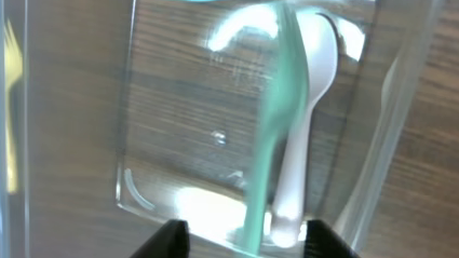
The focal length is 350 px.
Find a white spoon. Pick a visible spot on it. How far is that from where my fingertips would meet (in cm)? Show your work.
Where the fingertips would meet: at (239, 240), depth ≈ 9.5 cm
White spoon: at (319, 34), depth ≈ 21.6 cm
Ahead = object depth − fingertip depth = 21.6 − 9.5 = 12.1 cm
Right of the fingertips ≈ 4.9 cm
Down from the fingertips ≈ -8.3 cm
Total distance = √(ahead² + right² + down²) = √(12.1² + 4.9² + (-8.3)²) = 15.5 cm
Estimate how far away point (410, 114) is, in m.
0.213
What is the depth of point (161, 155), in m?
0.272
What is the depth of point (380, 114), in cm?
21.8
